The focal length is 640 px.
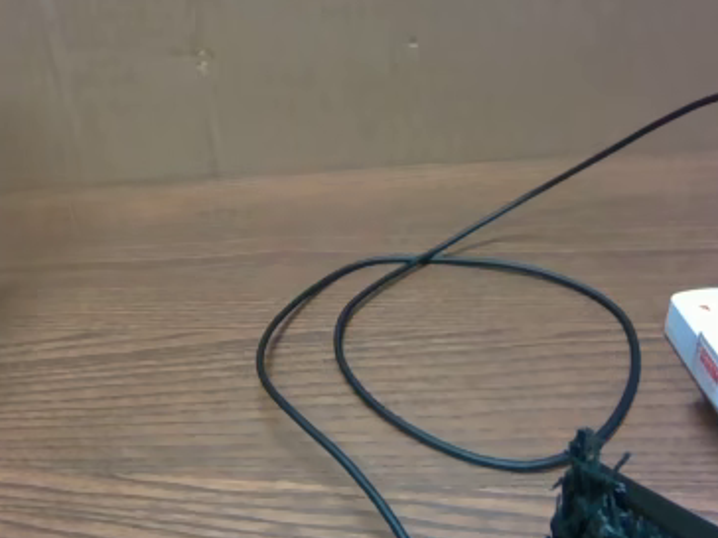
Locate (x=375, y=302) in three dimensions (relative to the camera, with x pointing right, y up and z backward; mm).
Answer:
(9, -22, -441)

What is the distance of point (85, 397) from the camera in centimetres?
36.6

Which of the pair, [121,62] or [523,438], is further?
[121,62]

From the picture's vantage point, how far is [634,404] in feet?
1.16

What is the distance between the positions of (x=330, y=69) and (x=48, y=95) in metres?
0.28

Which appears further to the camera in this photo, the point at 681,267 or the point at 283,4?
the point at 283,4

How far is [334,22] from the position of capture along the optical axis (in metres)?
0.56

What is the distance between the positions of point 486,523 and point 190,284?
0.27 metres

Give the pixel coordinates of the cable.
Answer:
(454, 450)

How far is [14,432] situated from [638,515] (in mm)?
354

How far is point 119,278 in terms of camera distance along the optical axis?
481 mm

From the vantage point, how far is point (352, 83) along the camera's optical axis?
1.942 ft

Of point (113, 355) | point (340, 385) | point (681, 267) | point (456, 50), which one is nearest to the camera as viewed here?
point (340, 385)

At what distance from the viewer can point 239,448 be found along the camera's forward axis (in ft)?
1.09

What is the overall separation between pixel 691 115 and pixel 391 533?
0.49 meters

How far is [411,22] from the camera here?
1.854 feet

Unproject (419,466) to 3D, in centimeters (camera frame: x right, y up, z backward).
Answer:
(2.8, -9.6, -32.2)

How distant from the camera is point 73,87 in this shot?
23.25 inches

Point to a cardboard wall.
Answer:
(316, 24)
